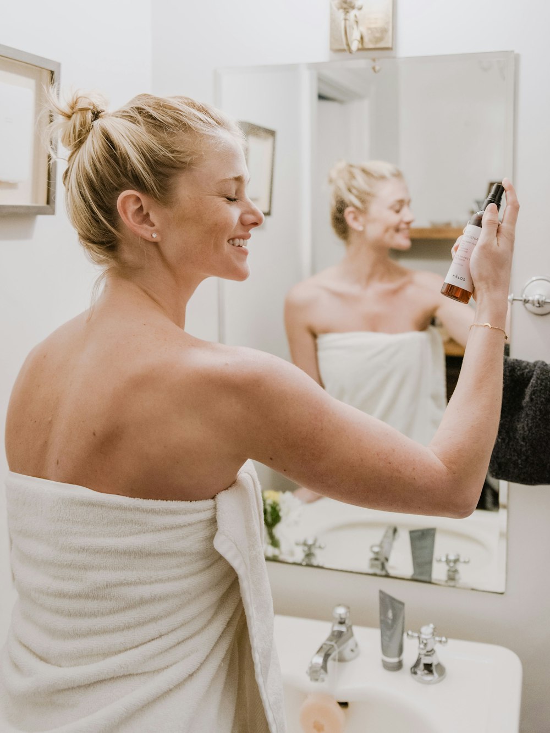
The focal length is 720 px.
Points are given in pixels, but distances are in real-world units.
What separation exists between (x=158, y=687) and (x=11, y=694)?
190 mm

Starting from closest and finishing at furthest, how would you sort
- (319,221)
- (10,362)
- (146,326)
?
(146,326), (10,362), (319,221)

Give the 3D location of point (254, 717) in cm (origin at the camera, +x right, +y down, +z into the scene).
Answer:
(-3, 45, 92)

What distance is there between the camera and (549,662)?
1383mm

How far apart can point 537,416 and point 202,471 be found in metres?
0.70

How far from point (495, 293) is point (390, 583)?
30.9 inches

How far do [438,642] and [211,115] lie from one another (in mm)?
1023

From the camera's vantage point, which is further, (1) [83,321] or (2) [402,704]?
(2) [402,704]

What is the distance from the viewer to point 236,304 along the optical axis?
1.53 metres

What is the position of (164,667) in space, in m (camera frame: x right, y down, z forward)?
(-0.13, 0.34, 0.82)

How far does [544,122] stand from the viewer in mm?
1260

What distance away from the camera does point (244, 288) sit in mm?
1521

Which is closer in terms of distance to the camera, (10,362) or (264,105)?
(10,362)

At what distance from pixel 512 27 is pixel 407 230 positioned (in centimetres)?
39

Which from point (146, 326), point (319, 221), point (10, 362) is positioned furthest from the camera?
point (319, 221)

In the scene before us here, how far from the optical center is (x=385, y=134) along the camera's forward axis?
135cm

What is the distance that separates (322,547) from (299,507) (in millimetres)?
98

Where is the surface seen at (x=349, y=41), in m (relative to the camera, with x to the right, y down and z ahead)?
(0.14, -0.61, 1.34)

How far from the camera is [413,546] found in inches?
56.4

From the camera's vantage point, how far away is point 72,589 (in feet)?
2.66

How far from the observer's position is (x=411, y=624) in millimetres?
1475

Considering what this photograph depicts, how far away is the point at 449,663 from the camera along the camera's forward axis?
52.9 inches
